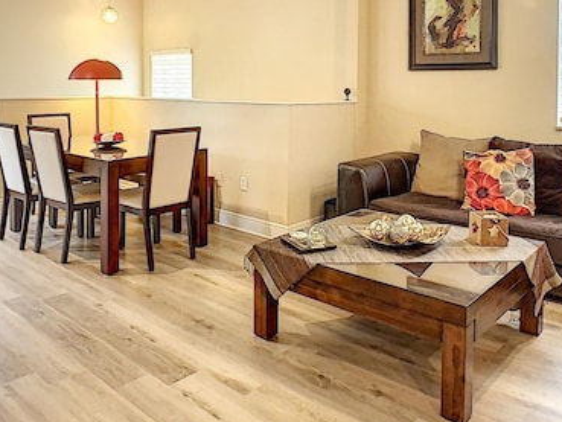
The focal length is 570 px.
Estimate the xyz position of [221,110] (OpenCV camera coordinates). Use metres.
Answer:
(-0.52, -0.88, 4.93)

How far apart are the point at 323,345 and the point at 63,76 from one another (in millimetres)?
5183

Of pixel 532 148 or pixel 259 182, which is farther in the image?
pixel 259 182

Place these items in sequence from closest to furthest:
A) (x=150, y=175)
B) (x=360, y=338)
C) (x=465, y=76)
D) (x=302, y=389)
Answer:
(x=302, y=389)
(x=360, y=338)
(x=150, y=175)
(x=465, y=76)

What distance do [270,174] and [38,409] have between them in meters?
2.77

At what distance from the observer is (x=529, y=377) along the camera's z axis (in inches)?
103

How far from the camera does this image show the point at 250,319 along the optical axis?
10.3 ft

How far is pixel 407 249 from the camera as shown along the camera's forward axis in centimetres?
275

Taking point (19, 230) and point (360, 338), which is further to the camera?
point (19, 230)

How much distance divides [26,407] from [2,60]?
491cm

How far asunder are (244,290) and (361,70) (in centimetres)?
245

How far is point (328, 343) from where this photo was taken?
9.44ft

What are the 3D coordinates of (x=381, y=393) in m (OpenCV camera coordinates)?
(0.40, 0.73, 2.45)

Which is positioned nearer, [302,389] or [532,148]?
[302,389]

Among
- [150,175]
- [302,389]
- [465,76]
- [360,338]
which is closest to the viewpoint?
[302,389]

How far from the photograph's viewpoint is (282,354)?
9.04 ft

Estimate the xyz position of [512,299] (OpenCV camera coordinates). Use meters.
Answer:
(0.98, 0.37, 2.59)

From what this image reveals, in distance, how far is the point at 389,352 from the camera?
2804 mm

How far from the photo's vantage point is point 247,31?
5994 millimetres

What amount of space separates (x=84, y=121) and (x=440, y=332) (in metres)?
4.74

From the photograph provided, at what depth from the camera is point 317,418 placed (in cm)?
226

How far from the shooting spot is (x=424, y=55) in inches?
186

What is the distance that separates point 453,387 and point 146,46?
20.4 feet
